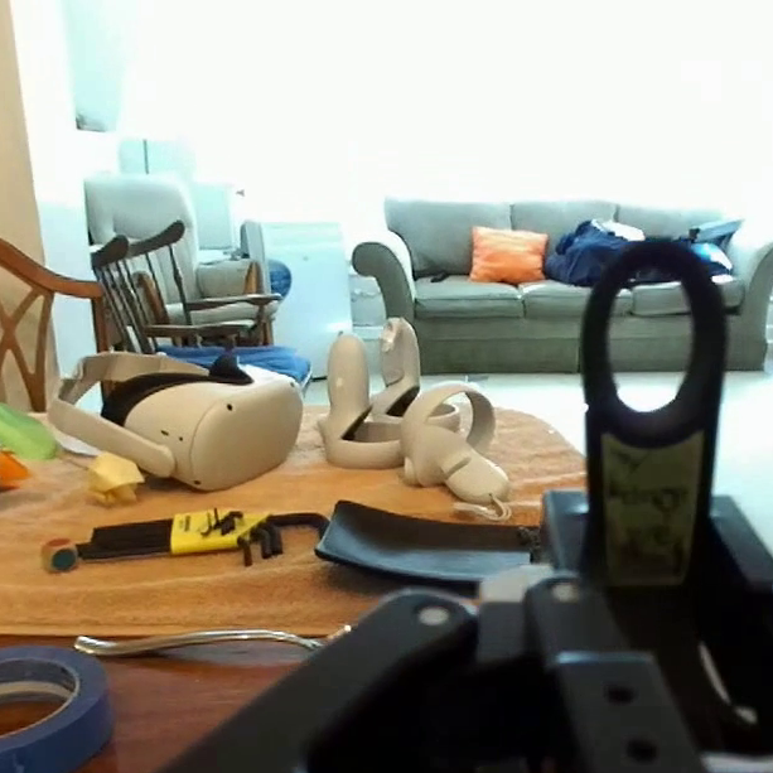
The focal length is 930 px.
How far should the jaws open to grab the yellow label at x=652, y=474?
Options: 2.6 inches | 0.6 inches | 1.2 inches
0.6 inches
